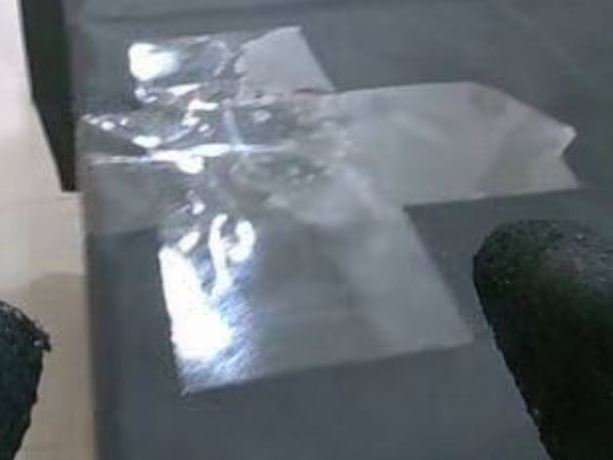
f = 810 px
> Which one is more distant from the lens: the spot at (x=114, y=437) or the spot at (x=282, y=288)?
The spot at (x=282, y=288)
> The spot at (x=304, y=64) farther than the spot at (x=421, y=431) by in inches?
4.4 in
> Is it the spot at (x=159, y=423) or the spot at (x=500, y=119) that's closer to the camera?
The spot at (x=159, y=423)
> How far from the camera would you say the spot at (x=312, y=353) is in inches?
6.1 in
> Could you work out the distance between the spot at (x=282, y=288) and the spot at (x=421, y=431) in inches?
1.7 in
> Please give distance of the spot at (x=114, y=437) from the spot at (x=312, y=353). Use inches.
1.6 in
